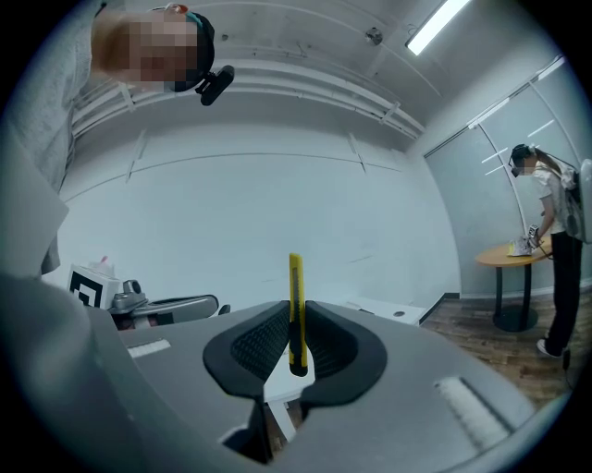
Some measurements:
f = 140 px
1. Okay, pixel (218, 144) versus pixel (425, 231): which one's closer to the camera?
pixel (218, 144)
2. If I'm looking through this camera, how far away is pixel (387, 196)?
about 4.8 feet
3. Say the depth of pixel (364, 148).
about 5.3 feet
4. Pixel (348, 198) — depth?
about 4.2 feet
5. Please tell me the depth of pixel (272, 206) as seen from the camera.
about 3.5 feet
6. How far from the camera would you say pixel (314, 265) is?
about 3.4 feet
